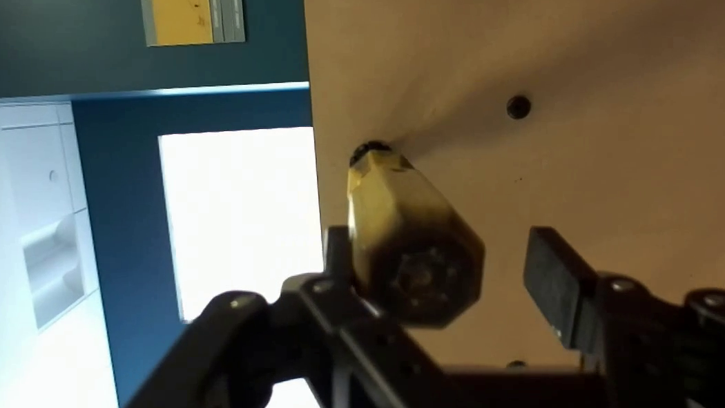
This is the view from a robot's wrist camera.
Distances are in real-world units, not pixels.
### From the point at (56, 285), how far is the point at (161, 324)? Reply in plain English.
My estimate is 0.66 metres.

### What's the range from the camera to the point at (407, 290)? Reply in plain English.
The point at (407, 290) sits about 0.13 metres away.

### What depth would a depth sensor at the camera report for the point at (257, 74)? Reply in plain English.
Around 1.96 metres.

